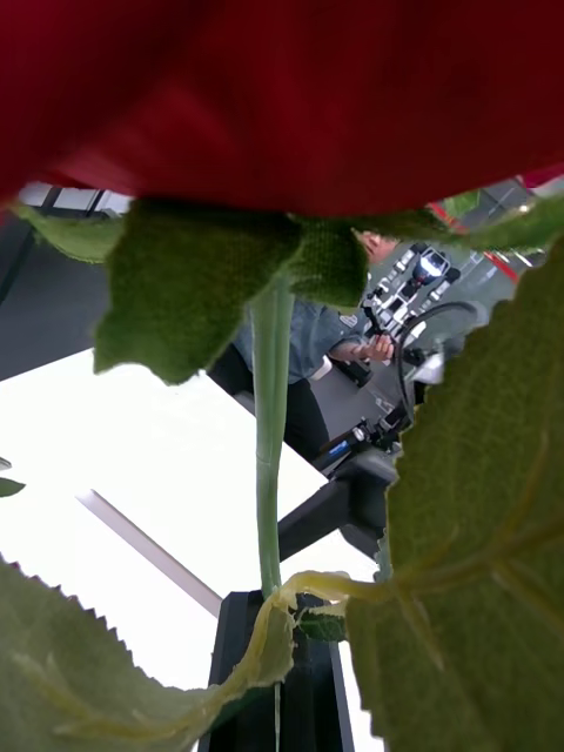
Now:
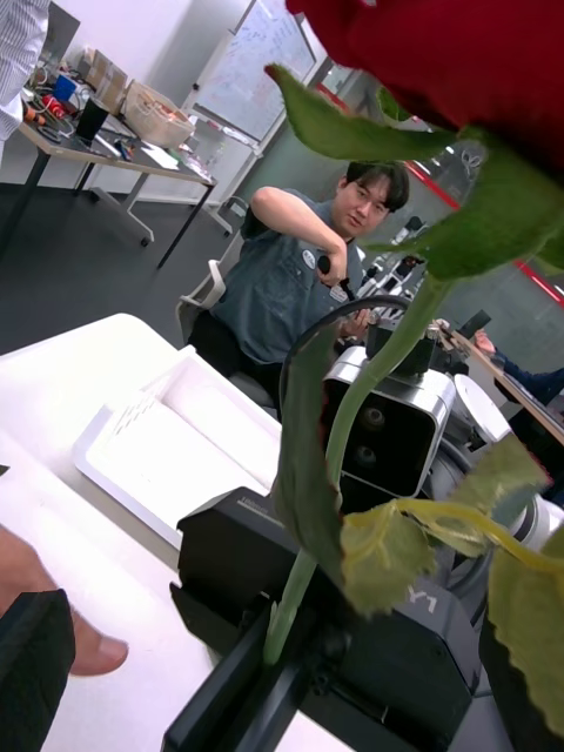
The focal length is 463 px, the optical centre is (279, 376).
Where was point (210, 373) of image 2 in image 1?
[220, 394]
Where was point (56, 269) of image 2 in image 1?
[68, 288]
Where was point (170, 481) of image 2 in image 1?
[179, 500]
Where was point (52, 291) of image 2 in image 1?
[63, 310]
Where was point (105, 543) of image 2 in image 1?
[115, 561]
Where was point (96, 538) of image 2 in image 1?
[108, 556]
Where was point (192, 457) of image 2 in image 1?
[200, 477]
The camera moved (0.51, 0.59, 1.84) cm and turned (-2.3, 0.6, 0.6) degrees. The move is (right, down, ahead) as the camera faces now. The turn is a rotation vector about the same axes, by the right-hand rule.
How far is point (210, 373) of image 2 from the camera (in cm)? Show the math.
Match in image 1: (220, 394)
Lens distortion: small
Corrected for the turn = (220, 394) rotated by (2.3, -0.6, -0.6) degrees = (215, 376)
Parallax in x = 215 - 210 = 5 px, too small to triangulate
Depth by eye ~ 79.4 cm
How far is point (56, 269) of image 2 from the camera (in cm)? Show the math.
Match in image 1: (68, 288)
Lens distortion: small
Corrected for the turn = (68, 288) rotated by (2.3, -0.6, -0.6) degrees = (59, 270)
Parallax in x = 59 - 56 = 3 px, too small to triangulate
Depth by eye ~ 241.7 cm
